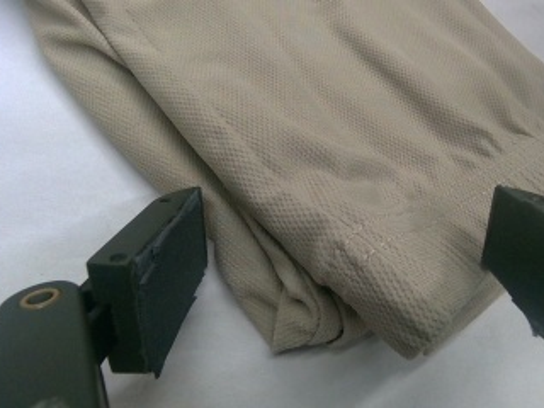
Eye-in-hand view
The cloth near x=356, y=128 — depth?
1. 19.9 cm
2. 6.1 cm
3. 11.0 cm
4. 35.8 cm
3.
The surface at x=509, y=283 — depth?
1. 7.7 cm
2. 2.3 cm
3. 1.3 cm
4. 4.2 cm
1.
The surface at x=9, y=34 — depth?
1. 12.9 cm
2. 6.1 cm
1.
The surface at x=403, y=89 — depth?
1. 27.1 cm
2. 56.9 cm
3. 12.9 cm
3.
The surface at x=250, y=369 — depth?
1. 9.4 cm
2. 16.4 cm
1.
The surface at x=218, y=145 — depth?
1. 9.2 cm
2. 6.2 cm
1.
